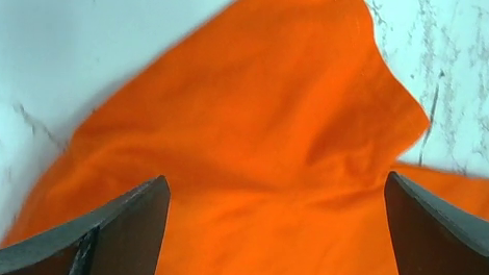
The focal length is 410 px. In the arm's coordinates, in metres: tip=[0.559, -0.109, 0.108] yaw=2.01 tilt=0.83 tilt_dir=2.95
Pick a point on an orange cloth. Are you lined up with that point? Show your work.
Orange cloth: at (275, 120)
Where the gripper would land, going straight down: (188, 134)
Error right in the picture ≈ 0.055 m
Error up in the picture ≈ 0.001 m
Picture right, in the arm's axes = (cos(yaw), sin(yaw)) = (cos(2.01), sin(2.01)) = (-0.425, 0.905)
Picture up, in the arm's axes = (-sin(yaw), cos(yaw)) = (-0.905, -0.425)
Move = error right × picture right + error up × picture up = 0.055 × (-0.425, 0.905) + 0.001 × (-0.905, -0.425) = (-0.024, 0.049) m
New position = tip + move = (0.559, -0.109) + (-0.024, 0.049) = (0.535, -0.060) m
Length of the move = √((-0.024)² + 0.049²) = 0.055 m
Lined up (within 0.02 m)? 0.055 ≥ 0.02, so no
